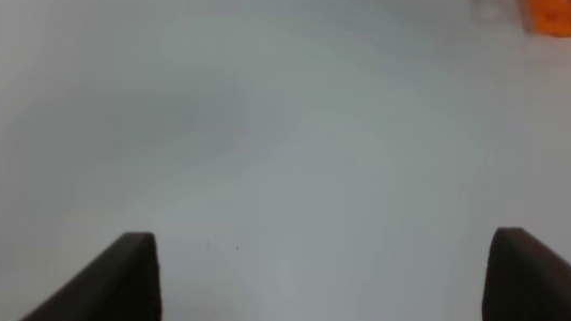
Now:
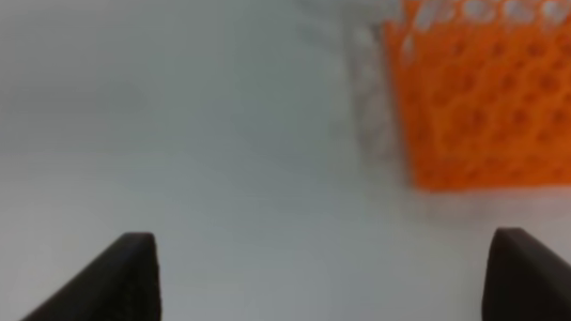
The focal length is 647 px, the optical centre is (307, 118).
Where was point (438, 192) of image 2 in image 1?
[563, 38]
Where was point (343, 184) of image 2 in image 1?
[452, 32]
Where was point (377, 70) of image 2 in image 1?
out of view
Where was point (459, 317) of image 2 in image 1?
out of view
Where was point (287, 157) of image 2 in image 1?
[387, 6]
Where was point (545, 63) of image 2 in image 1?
out of view
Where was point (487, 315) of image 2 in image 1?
on the gripper
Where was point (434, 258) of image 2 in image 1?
[560, 105]
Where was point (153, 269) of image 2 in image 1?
on the gripper
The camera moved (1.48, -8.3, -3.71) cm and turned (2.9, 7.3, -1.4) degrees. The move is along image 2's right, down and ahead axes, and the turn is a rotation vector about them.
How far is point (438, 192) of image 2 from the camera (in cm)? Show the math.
In image 1: (563, 38)
Lens distortion: small
With the camera's turn undone = (563, 38) rotated by (-2.9, -7.3, 1.4) degrees = (472, 79)
Parallax in y = 79 - 192 = -113 px
Pixels from centre = 79 - 118 = -39 px
Depth = (focal length × move down - pixels from centre × move ahead) / parallax = (647 × (-8.3) - (-39) × (-3.71)) / (-113) = (-5370.1 - 144.69) / (-113) = -5514.79 / (-113) = 48.8 cm
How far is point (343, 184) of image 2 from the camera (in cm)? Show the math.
In image 1: (452, 32)
Lens distortion: small
With the camera's turn undone = (452, 32) rotated by (-2.9, -7.3, 1.4) degrees = (368, 69)
Parallax in y = 69 - 184 = -115 px
Pixels from centre = 69 - 118 = -49 px
Depth = (focal length × move down - pixels from centre × move ahead) / parallax = (647 × (-8.3) - (-49) × (-3.71)) / (-115) = (-5370.1 - 181.79) / (-115) = -5551.89 / (-115) = 48.3 cm
